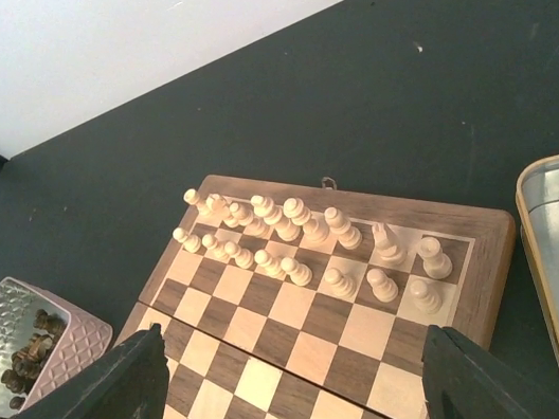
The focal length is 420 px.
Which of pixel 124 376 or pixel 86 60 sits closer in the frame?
pixel 124 376

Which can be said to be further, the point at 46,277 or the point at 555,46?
the point at 46,277

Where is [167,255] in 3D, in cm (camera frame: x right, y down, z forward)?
(-10.7, 4.4, 40.0)

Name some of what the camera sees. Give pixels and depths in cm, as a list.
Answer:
- chessmen (287, 229): 32.6 cm
- chessboard (266, 343): 29.9 cm
- board (478, 237): 26.1 cm
- counter (372, 89): 41.2 cm

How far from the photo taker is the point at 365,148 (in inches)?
14.83

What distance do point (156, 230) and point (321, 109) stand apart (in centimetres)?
22.7

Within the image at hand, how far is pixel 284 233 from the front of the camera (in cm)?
32.9

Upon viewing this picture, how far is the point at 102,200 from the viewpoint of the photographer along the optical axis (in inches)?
22.22

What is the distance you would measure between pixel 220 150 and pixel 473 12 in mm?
300

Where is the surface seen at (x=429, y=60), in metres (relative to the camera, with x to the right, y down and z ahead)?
(0.144, -0.143, 0.393)

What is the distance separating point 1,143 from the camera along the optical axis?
83.3 centimetres

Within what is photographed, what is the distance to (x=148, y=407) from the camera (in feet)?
0.28

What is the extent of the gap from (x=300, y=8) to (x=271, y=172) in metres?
0.27

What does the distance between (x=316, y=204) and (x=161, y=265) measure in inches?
6.45

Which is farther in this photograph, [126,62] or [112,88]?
[112,88]

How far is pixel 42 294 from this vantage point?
1.438 ft

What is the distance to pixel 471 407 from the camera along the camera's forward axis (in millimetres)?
71

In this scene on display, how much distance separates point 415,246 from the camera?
0.915ft
